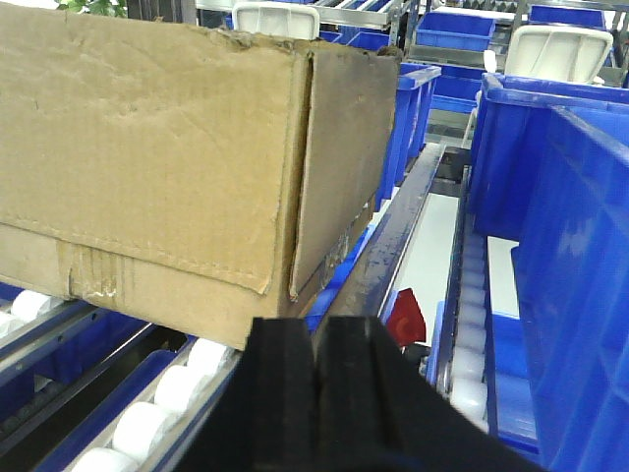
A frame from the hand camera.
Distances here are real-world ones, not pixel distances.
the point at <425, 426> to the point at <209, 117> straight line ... 0.230 meters
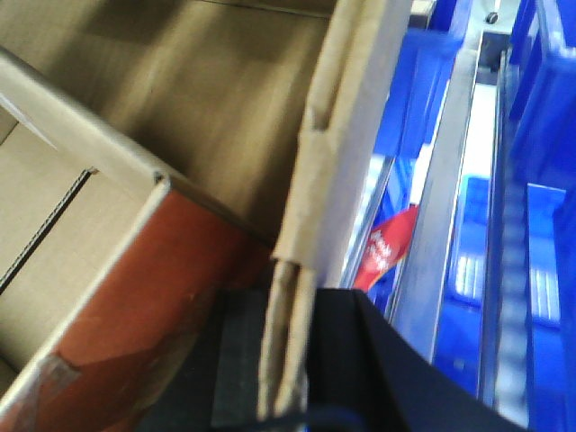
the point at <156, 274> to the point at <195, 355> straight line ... 0.049 meters
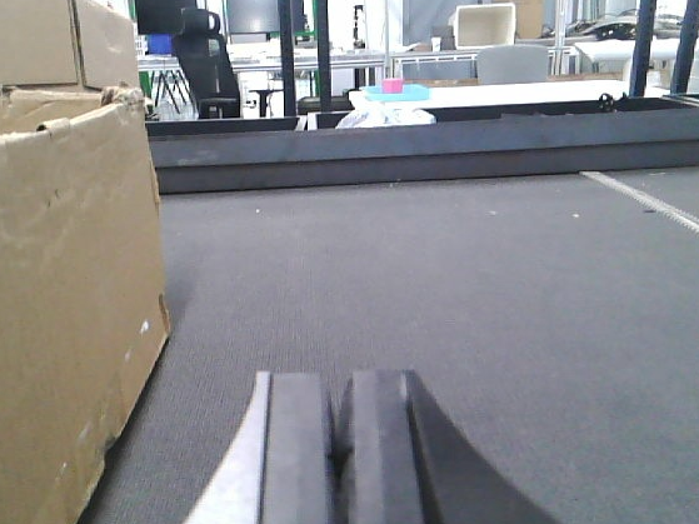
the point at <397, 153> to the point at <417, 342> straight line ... 0.526 meters
